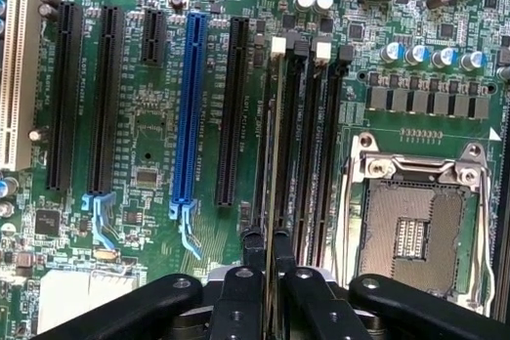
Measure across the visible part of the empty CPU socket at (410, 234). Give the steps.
Physical size ≈ 4.6 cm
Endpoints: (365, 227), (454, 241)
Size in pixels = √((454 - 365)² + (241 - 227)²) = 90 px
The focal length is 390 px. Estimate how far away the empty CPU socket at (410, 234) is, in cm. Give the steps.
Depth = focal length · physical size / size in pixels = 390 · 4.6 / 90 = 19.9 cm
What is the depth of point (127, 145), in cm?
19.0
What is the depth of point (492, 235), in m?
0.193
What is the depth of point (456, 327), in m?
0.082
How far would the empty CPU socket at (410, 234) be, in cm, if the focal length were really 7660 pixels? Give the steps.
Depth = focal length · physical size / size in pixels = 7660 · 4.6 / 90 = 391.5 cm
